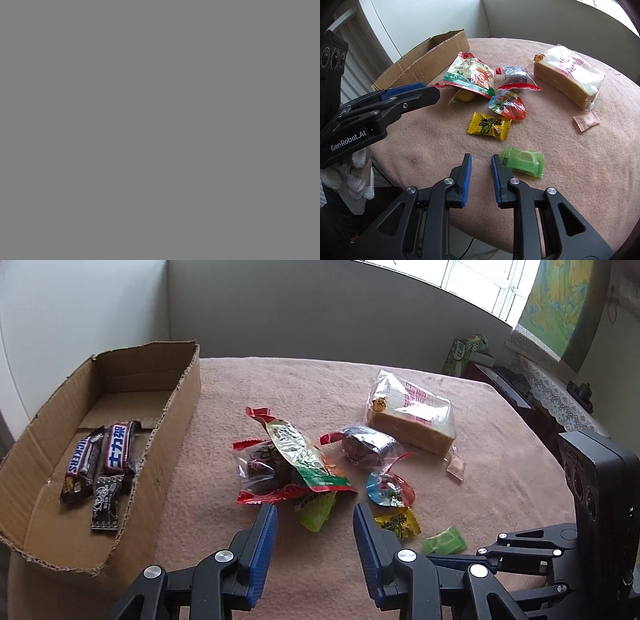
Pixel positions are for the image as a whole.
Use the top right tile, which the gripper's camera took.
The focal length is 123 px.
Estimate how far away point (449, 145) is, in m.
0.146
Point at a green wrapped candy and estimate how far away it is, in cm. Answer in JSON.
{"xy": [522, 163], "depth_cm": 11.1}
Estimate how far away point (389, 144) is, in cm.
17.3
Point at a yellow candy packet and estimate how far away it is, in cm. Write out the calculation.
Pixel: (489, 126)
Endpoints: (469, 122), (508, 130)
Apparent span = √((508 - 469)² + (130 - 122)²) = 40 px
True span ≈ 4.8 cm
Depth = focal length · true span / apparent span = 123 · 4.8 / 40 = 14.8 cm
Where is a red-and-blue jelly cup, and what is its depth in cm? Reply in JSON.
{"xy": [508, 105], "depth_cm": 13.8}
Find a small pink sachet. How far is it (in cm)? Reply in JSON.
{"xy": [586, 121], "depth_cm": 11.4}
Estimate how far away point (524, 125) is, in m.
0.136
